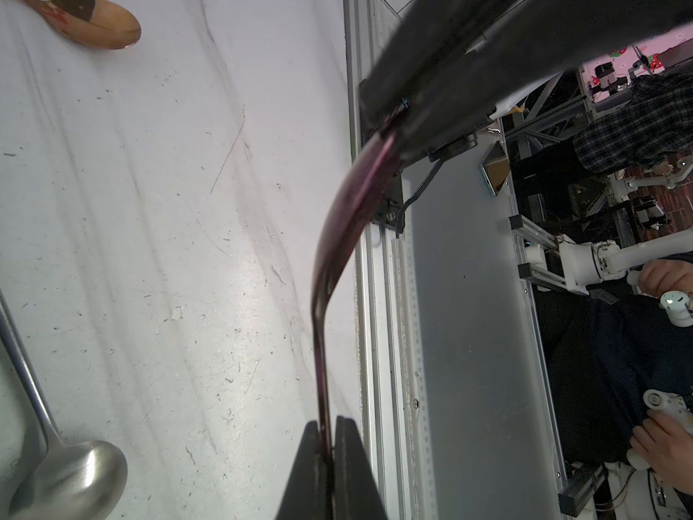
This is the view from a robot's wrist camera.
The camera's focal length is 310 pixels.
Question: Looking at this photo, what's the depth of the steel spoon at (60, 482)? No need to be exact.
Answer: The steel spoon at (60, 482) sits about 157 mm away.

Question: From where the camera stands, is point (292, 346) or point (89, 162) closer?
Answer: The nearer one is point (89, 162).

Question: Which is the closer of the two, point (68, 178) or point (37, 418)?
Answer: Point (37, 418) is nearer.

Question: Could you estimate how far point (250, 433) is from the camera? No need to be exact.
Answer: I'd estimate 237 mm.

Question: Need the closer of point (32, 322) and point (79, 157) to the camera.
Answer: I'd say point (32, 322).

